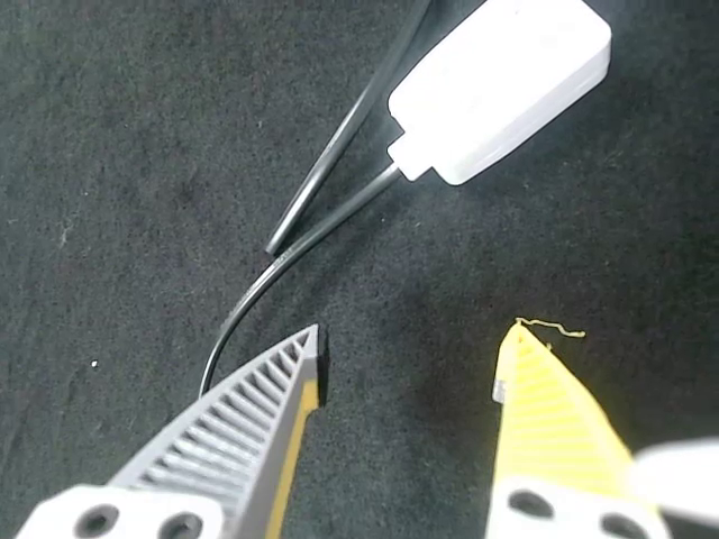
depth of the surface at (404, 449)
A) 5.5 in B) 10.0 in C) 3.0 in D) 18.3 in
A) 5.5 in
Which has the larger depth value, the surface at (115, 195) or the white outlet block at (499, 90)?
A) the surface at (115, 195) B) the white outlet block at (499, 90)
A) the surface at (115, 195)
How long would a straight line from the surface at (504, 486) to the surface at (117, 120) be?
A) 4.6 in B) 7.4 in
B) 7.4 in
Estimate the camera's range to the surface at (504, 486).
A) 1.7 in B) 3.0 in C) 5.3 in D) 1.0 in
B) 3.0 in
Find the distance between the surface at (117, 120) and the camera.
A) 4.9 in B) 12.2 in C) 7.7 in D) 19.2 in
C) 7.7 in
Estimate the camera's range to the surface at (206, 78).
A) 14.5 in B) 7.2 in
B) 7.2 in
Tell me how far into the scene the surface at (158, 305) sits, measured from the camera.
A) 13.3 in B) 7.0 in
B) 7.0 in
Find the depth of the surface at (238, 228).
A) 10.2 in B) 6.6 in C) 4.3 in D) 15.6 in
B) 6.6 in
